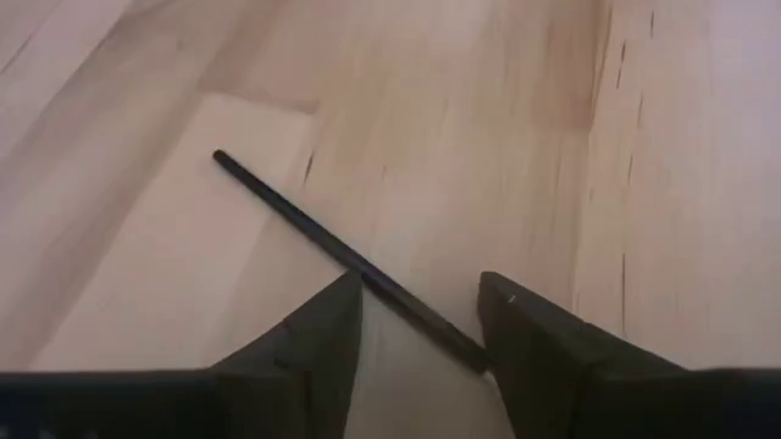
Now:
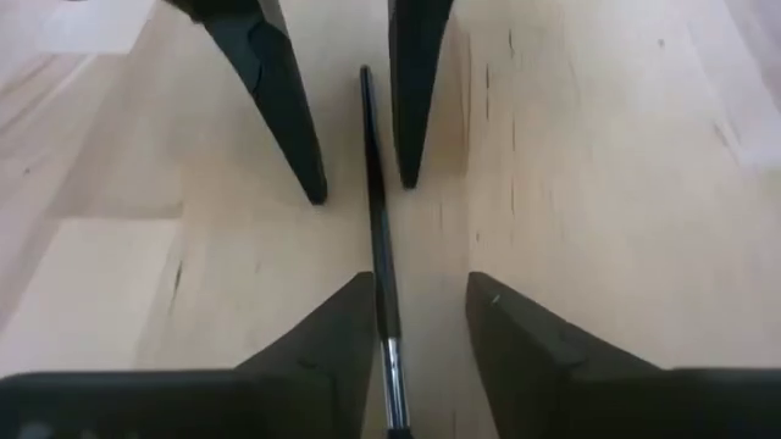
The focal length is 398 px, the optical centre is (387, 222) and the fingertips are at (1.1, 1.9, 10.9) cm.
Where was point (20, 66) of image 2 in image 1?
out of view
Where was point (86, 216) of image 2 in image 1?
[229, 96]
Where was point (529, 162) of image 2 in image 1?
[651, 139]
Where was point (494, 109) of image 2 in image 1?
[625, 80]
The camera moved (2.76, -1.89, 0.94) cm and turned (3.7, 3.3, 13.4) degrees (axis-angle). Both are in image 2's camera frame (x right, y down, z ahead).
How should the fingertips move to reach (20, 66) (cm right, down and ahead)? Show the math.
Same point in image 1: out of view, so can't triangulate
Depth by eye: about 16.5 cm
Right of the camera: about -15.4 cm
Down from the camera: about -6.5 cm
From the fingertips = (right, down, depth) - fingertips = (-15.4, -6.5, 16.5) - (1.1, 1.9, 10.9) = (-16.5, -8.4, 5.6) cm
If I closed now, would that point be between the fingertips? no
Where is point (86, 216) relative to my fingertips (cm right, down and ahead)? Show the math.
Same point in image 1: (229, 96)
Lens distortion: small
Corrected for the turn = (229, 96) rotated by (-3.7, -3.3, -13.4) degrees = (182, 163)
Shift in x = 182 - 86 = 96 px
Pixels from centre = 182 - 387 = -205 px
Depth = (focal length * move right - pixels from centre * move ahead) / shift = (398 * 2.76 - (-205) * 0.94) / 96 = (1098.48 - (-192.7)) / 96 = 1291.18 / 96 = 13.4 cm
Right of the camera: about -10.3 cm
Down from the camera: about -0.2 cm
From the fingertips = (right, down, depth) - fingertips = (-10.3, -0.2, 13.4) - (1.1, 1.9, 10.9) = (-11.4, -2.1, 2.5) cm
If I closed now, would that point be between the fingertips? no
